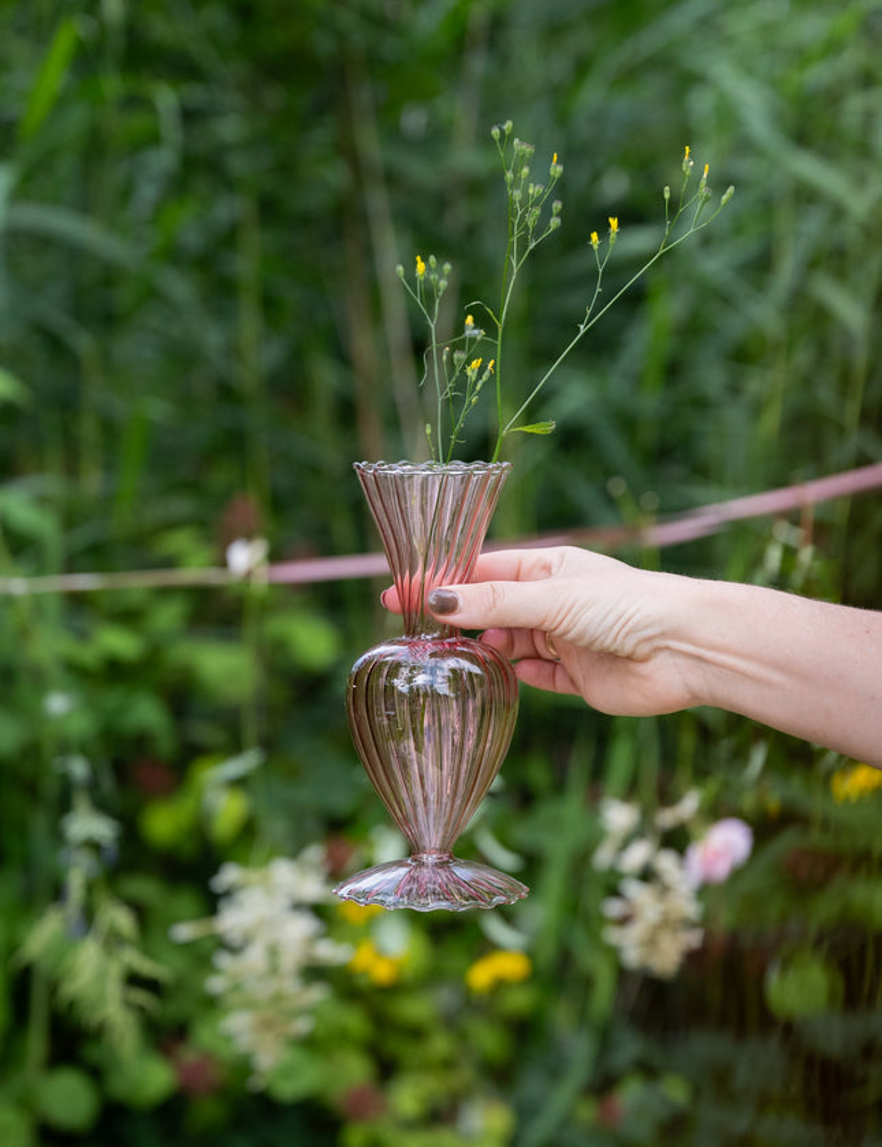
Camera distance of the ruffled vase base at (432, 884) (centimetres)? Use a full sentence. Relative to the camera, the ruffled vase base at (432, 884) sits at a depth of 85.5 cm.
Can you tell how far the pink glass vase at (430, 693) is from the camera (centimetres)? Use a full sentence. The camera sees the pink glass vase at (430, 693) at a depth of 86.0 cm.
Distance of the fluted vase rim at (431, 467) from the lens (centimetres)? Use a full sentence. The range from the camera to the fluted vase rim at (431, 467) is 86.0 cm.
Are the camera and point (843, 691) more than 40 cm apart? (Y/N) Y.
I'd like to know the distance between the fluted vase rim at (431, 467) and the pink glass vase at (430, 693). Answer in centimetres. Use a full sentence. The fluted vase rim at (431, 467) and the pink glass vase at (430, 693) are 10.1 cm apart.
